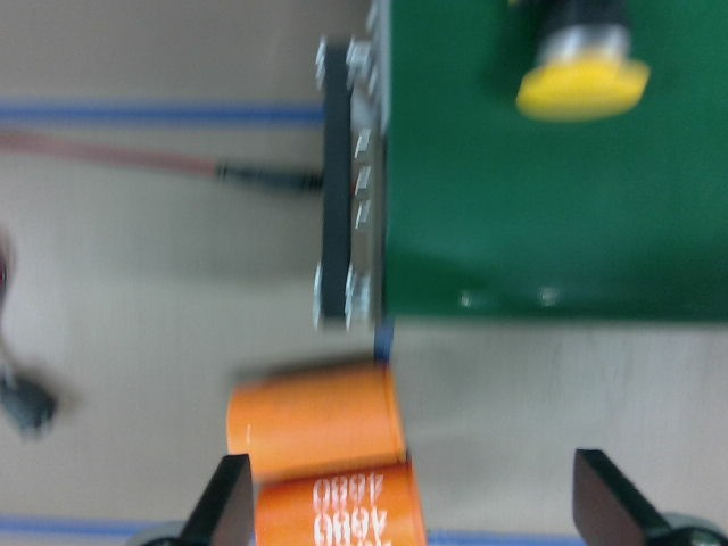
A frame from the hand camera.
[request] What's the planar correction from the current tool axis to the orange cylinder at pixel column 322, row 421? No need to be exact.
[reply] 34 millimetres left; 22 millimetres down
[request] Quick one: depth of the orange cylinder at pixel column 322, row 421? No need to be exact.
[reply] 250 millimetres
